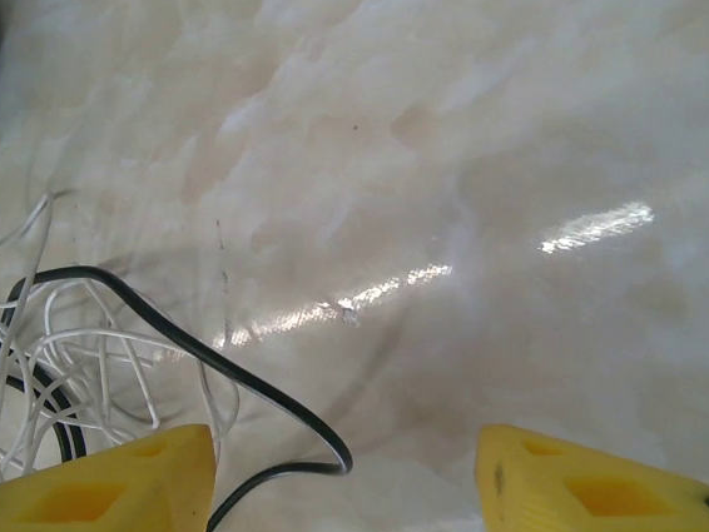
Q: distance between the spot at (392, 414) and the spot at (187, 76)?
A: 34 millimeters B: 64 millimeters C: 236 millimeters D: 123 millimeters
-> D
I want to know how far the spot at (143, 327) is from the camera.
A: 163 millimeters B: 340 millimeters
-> A
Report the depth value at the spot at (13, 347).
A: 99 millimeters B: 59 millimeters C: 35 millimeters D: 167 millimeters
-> D
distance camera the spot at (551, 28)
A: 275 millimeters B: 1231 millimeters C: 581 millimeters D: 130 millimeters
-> D
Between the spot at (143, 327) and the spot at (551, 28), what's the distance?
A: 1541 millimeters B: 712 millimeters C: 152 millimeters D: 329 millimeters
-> C
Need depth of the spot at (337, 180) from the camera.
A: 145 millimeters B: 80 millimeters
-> A
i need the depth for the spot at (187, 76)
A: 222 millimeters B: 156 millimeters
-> B
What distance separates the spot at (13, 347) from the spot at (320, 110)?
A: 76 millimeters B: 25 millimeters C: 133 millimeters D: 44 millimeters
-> C
